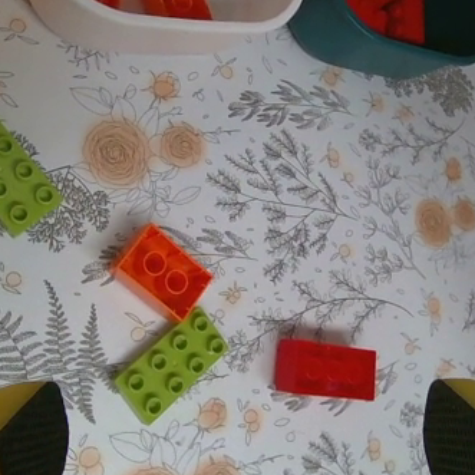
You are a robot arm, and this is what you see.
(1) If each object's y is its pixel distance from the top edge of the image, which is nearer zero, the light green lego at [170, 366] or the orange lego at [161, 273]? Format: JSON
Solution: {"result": "the orange lego"}
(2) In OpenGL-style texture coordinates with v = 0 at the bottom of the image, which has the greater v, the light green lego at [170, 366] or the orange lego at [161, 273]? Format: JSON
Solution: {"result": "the orange lego"}
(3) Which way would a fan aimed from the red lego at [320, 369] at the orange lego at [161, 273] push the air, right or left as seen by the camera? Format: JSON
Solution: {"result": "left"}
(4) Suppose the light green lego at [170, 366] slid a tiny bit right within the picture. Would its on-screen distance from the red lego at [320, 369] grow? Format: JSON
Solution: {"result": "no"}
